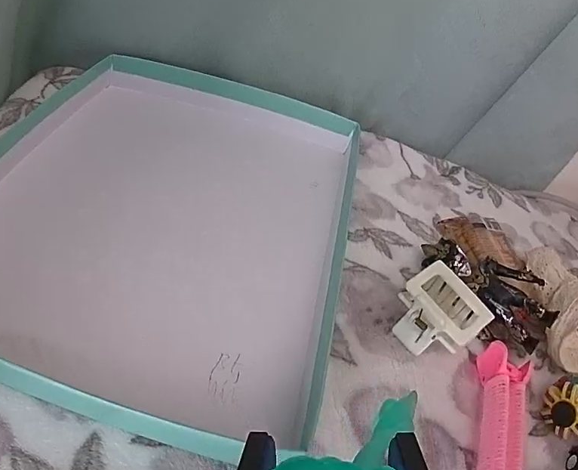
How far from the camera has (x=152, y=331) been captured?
218 millimetres

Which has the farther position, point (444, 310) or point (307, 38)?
point (307, 38)

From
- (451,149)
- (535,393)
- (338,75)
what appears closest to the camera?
(535,393)

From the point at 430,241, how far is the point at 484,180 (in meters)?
0.16

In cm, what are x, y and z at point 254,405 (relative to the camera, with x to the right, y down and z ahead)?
(-1.7, 7.8, 20.3)

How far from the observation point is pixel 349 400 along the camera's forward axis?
219mm

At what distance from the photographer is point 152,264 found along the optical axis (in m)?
0.25

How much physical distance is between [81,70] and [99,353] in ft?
0.99

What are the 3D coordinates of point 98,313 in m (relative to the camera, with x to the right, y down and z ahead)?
(-0.096, 0.036, 0.217)

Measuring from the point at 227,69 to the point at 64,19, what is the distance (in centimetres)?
16.1

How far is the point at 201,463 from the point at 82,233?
14.9 cm

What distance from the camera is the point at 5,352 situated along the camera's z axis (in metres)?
0.19

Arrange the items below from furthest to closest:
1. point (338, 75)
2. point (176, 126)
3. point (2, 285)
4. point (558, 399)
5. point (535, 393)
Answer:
point (338, 75) > point (176, 126) > point (535, 393) > point (558, 399) > point (2, 285)

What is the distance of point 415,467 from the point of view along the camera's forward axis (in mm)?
91

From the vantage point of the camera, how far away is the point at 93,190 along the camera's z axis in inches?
11.12

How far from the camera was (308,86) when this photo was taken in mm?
403

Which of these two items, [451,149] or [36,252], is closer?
[36,252]

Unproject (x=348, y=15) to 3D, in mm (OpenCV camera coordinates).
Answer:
(45, -185, 353)

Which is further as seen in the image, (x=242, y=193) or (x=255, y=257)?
(x=242, y=193)

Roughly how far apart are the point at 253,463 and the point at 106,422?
0.11m

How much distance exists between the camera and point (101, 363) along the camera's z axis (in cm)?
19.7

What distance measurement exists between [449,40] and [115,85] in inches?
11.39

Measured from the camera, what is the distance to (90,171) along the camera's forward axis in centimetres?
29.4
